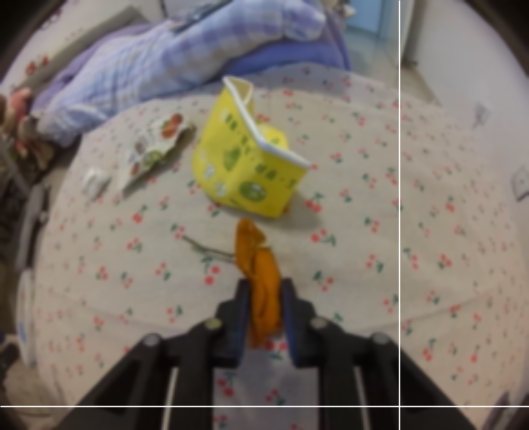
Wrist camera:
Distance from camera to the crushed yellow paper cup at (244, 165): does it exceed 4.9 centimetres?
Yes.
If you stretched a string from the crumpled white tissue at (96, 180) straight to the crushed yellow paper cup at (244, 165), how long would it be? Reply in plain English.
I'd say 18.8 centimetres.
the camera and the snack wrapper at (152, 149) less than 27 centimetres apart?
Yes.
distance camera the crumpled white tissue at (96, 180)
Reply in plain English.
Around 16.4 centimetres.
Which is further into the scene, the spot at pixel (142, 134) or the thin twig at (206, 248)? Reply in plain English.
Probably the spot at pixel (142, 134).
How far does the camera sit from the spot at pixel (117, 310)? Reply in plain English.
12.4 centimetres.
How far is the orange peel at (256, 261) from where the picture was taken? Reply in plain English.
12.7 centimetres.
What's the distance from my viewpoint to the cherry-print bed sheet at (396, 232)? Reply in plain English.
Approximately 13.7 centimetres.
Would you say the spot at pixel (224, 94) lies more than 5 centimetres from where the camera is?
Yes.
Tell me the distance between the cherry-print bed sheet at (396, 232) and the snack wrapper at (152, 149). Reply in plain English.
Just about 22.7 centimetres.
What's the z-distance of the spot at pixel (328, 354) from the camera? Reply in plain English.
It's 6.1 centimetres away.
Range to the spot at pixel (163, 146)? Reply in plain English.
Around 16.4 centimetres.
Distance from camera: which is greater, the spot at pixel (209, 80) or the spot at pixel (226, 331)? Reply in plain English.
The spot at pixel (209, 80) is the farther one.
